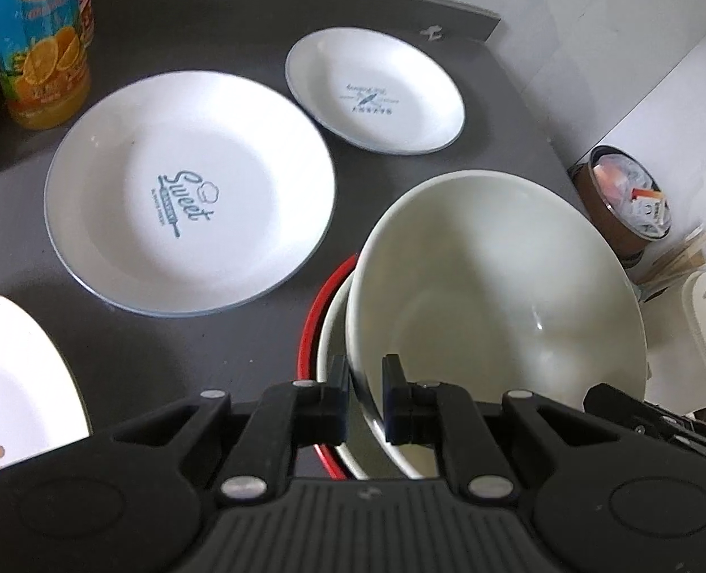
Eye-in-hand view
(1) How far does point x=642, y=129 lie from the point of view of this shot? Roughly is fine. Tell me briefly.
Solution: I'd say 78 cm.
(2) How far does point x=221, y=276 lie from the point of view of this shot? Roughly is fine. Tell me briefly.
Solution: I'd say 27 cm.
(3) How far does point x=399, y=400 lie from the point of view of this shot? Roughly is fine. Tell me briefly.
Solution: I'd say 11 cm.
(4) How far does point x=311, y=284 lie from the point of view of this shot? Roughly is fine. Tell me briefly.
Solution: I'd say 29 cm.
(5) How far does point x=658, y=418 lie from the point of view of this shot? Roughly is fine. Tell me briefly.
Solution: I'd say 14 cm.
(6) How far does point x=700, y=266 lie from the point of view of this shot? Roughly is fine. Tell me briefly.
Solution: I'd say 61 cm.
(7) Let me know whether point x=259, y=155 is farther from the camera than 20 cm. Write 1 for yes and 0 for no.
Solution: 1
